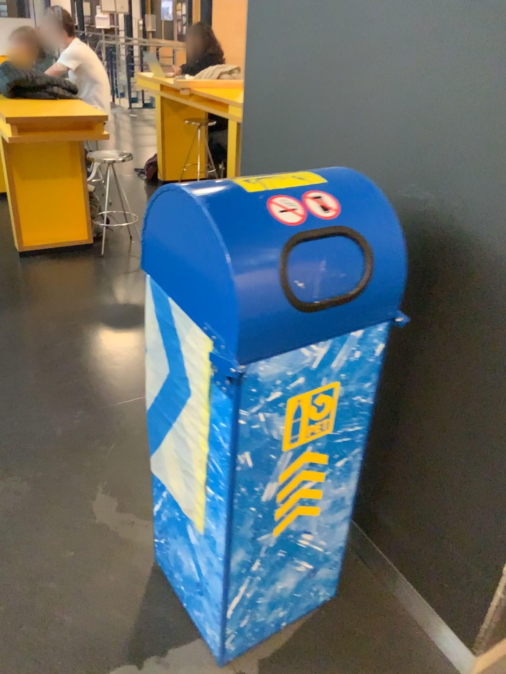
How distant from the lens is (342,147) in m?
1.36

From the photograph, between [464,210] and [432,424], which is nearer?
[464,210]

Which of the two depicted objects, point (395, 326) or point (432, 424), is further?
point (432, 424)

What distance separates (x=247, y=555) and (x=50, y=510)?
0.81 meters

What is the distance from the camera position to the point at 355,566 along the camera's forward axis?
1581 millimetres

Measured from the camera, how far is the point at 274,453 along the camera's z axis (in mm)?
1067

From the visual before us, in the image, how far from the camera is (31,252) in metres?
3.50

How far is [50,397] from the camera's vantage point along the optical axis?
220 centimetres

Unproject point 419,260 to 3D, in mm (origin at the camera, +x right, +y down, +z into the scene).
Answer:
(356, -147, 1192)

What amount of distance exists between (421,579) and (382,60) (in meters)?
1.24

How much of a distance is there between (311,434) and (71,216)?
2.93m

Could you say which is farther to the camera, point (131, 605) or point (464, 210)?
point (131, 605)

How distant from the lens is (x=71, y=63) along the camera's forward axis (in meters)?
3.70

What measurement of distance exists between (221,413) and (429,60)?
2.57 ft

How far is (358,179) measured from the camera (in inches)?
41.3

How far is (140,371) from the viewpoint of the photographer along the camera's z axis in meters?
2.37

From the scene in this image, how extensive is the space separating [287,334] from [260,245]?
16 cm

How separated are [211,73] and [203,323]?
406cm

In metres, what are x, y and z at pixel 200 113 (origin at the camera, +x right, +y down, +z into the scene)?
(-0.41, -1.73, 4.46)

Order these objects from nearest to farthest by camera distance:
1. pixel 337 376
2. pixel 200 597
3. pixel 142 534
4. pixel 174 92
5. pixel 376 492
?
pixel 337 376
pixel 200 597
pixel 376 492
pixel 142 534
pixel 174 92

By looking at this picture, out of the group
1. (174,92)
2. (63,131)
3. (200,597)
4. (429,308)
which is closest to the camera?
(429,308)

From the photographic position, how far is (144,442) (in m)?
1.72

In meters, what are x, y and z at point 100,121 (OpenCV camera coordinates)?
(-0.80, -1.10, 2.93)
